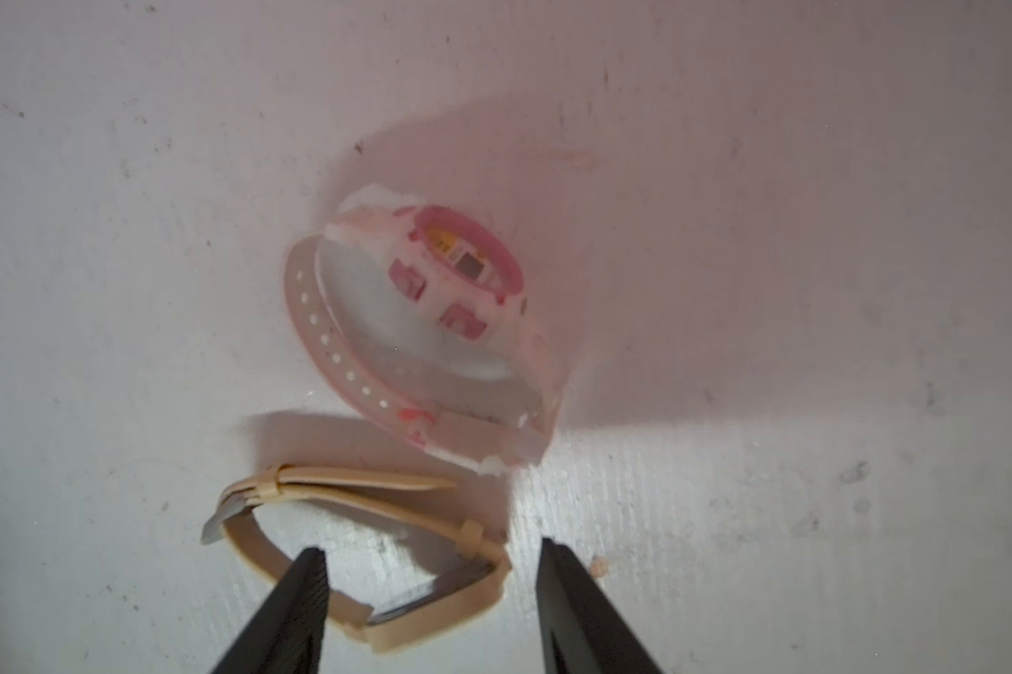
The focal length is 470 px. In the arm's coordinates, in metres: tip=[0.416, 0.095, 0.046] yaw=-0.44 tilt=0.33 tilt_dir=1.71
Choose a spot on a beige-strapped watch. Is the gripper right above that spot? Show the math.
Beige-strapped watch: pixel (463, 591)
Spot straight below the gripper: (468, 478)
Error right in the picture ≈ 0.001 m
Error up in the picture ≈ -0.025 m
Picture right, in the arm's axes = (cos(yaw), sin(yaw)) = (cos(-0.44), sin(-0.44)) = (0.905, -0.426)
Picture up, in the arm's axes = (-sin(yaw), cos(yaw)) = (0.426, 0.905)
Move = error right · picture right + error up · picture up = 0.001 · (0.905, -0.426) + (-0.025) · (0.426, 0.905) = (-0.010, -0.023) m
Target = tip + move = (0.416, 0.095) + (-0.010, -0.023) = (0.406, 0.072) m
Length of the move = √((-0.010)² + (-0.023)²) = 0.025 m
Lined up (within 0.02 m)? 0.025 ≥ 0.02, so no
